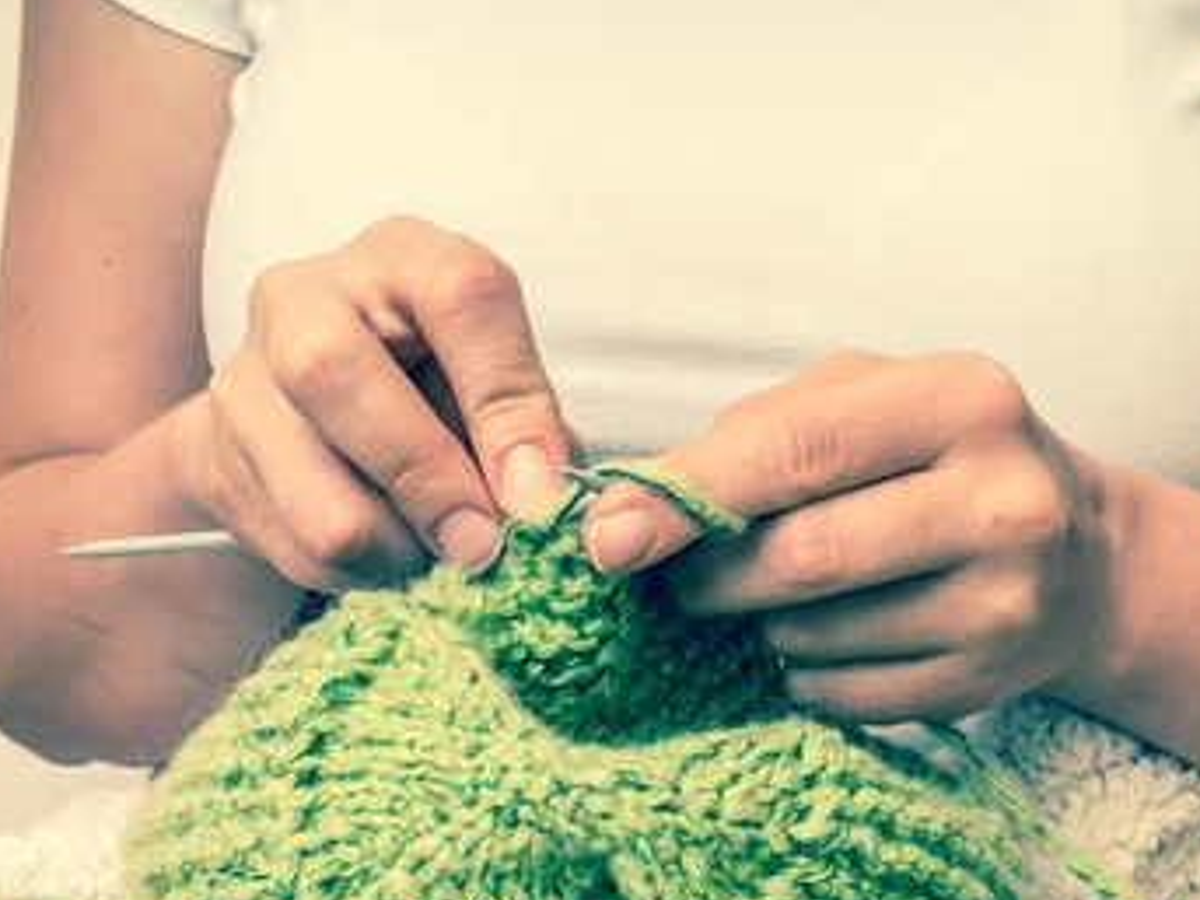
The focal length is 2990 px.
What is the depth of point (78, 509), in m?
0.91
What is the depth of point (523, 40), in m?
0.89
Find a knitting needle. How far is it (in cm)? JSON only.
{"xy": [225, 537], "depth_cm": 80.3}
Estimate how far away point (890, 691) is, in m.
0.77
